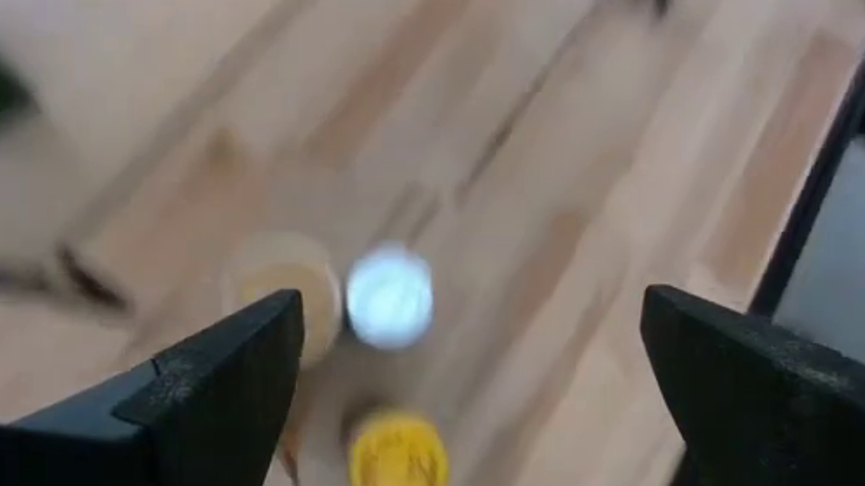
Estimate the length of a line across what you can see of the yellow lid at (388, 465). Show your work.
Real size: about 4.8 cm
Opposite edges: (348, 465), (449, 465)
Size in the image = 449 - 348 = 101 px
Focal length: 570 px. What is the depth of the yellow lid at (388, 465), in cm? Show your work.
Distance = focal length * real size / size in the image = 570 * 4.8 / 101 = 27.1 cm
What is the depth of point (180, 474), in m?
0.07
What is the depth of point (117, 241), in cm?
37.0
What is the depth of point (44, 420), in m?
0.06
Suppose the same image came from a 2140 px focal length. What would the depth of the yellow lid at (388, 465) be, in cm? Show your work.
Distance = focal length * real size / size in the image = 2140 * 4.8 / 101 = 101.7 cm
